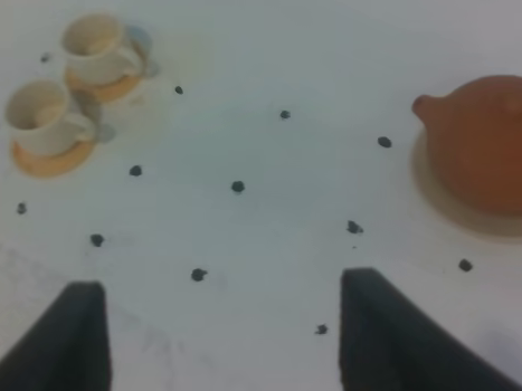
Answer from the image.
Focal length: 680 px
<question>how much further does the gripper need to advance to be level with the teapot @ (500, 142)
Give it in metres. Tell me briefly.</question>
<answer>Depth-wise, along the approach, the teapot @ (500, 142) lies in front of the fingers by 0.256 m.</answer>
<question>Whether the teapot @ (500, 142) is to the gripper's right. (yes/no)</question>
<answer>yes</answer>
